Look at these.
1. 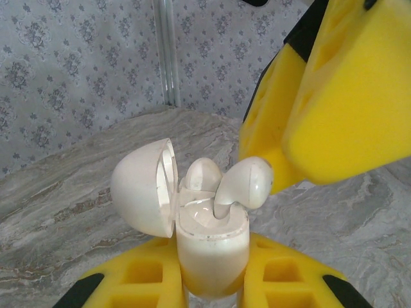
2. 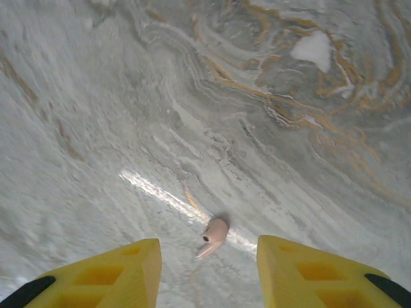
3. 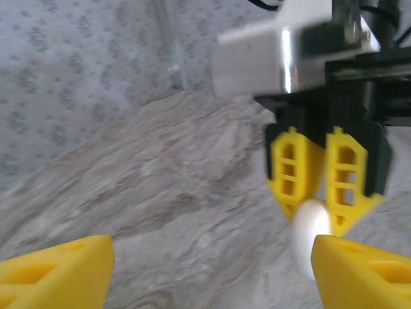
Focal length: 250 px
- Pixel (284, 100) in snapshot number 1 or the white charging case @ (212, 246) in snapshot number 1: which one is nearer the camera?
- the white charging case @ (212, 246) in snapshot number 1
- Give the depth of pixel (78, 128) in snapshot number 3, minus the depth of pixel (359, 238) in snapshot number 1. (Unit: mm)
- 295 mm
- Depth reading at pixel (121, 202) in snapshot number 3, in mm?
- 411 mm
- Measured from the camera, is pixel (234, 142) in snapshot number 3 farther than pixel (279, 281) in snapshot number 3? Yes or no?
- yes
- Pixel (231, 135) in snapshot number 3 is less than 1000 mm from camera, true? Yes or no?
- yes
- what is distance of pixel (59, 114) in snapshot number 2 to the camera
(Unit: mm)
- 176 mm
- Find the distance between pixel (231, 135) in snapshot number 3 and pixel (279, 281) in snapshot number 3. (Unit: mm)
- 317 mm
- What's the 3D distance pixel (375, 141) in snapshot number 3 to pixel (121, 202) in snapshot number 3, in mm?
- 374 mm
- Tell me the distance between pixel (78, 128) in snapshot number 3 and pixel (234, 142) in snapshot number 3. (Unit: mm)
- 390 mm
